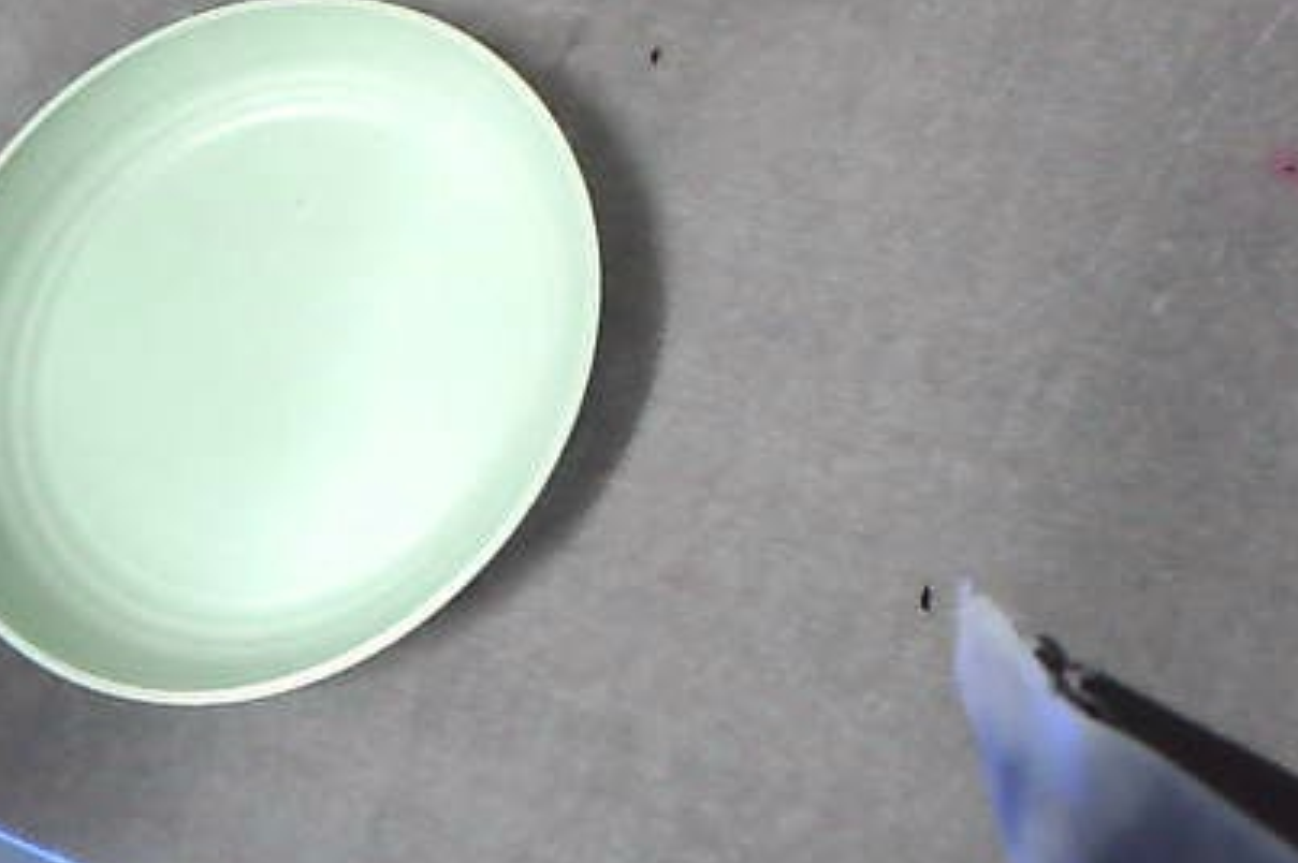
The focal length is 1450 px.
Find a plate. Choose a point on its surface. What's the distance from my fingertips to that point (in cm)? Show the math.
Where the fingertips would meet: at (475, 655), depth ≈ 13.4 cm
Plate: at (252, 346), depth ≈ 39.8 cm
Ahead = object depth - fingertip depth = 39.8 - 13.4 = 26.4 cm
Right of the fingertips ≈ -6.2 cm
Down from the fingertips ≈ -3.4 cm
Straight-line distance = √(ahead² + right² + down²) = √(26.4² + (-6.2)² + (-3.4)²) = 27.3 cm
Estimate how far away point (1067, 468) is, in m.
0.333
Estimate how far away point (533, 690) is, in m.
0.352
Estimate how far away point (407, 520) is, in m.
0.368
